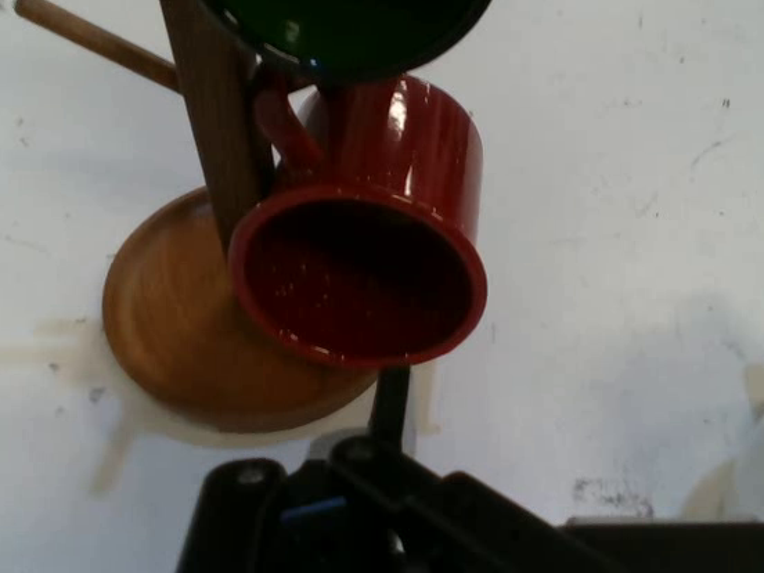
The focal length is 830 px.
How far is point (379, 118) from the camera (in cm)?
32.5
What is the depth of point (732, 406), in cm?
38.3
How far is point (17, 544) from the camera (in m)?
0.335
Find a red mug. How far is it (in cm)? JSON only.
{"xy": [357, 267], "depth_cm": 39.2}
